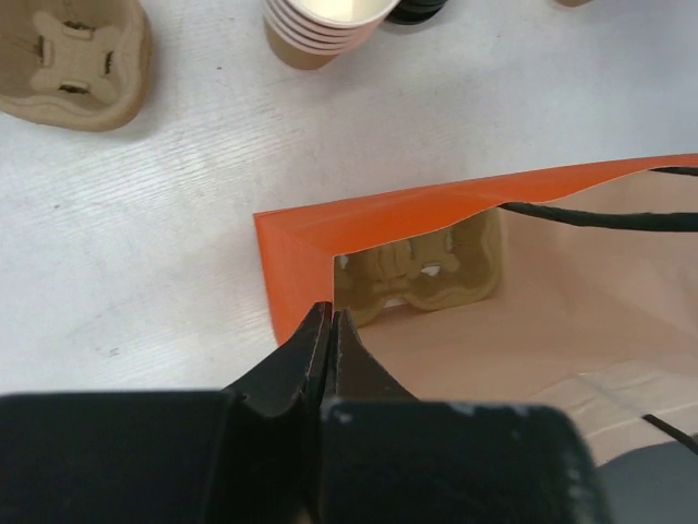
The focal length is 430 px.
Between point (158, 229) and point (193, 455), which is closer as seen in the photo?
point (193, 455)

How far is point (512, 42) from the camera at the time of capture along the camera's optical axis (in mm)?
418

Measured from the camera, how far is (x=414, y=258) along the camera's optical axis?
374 millimetres

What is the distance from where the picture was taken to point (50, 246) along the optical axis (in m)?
0.35

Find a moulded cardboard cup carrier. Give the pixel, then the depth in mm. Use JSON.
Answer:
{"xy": [419, 273], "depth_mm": 378}

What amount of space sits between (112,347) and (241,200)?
0.561 feet

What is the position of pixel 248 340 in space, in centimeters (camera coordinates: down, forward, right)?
(6.8, 40.0, -9.2)

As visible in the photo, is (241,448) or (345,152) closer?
(241,448)

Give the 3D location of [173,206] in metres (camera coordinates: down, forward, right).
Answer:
(-0.052, 0.368, -0.149)

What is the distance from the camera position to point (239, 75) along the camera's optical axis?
0.36m

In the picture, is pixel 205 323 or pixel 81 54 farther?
pixel 205 323

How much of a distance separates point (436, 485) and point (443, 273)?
35.7 cm

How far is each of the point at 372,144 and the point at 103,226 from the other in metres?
0.25

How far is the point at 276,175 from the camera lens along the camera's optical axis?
384mm

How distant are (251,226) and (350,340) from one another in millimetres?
296

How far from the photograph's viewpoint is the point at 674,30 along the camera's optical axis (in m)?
0.46

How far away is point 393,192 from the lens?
39.8 centimetres

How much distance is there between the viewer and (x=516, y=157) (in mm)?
437
